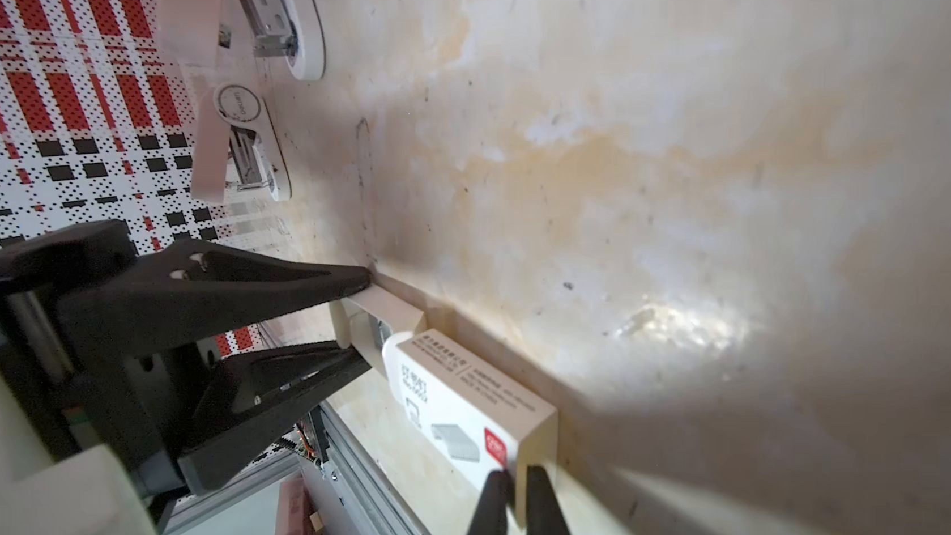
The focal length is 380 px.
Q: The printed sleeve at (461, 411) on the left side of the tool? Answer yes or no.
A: Yes
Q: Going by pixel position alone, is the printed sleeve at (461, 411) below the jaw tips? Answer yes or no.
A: No
